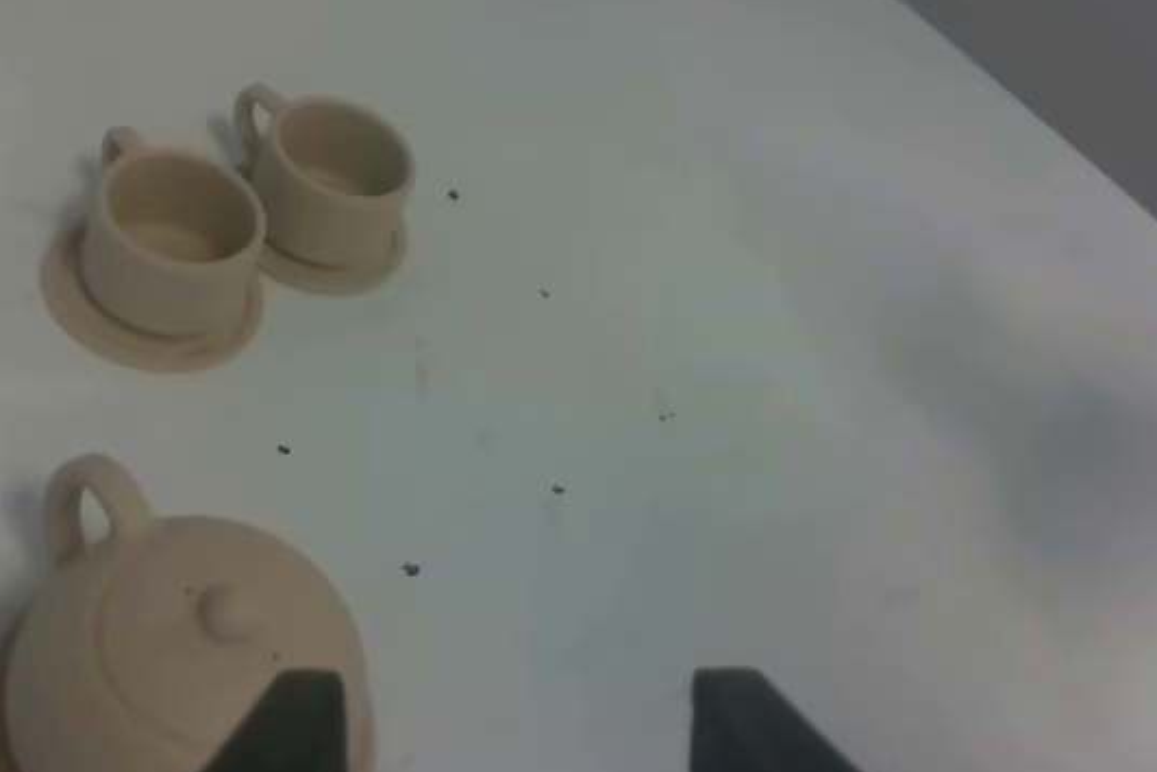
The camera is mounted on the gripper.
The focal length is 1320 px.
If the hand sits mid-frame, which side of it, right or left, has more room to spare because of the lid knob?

right

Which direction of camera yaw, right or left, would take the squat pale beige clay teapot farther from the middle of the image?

right

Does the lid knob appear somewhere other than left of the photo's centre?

no

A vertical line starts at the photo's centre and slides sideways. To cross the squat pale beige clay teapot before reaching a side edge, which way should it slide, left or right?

left

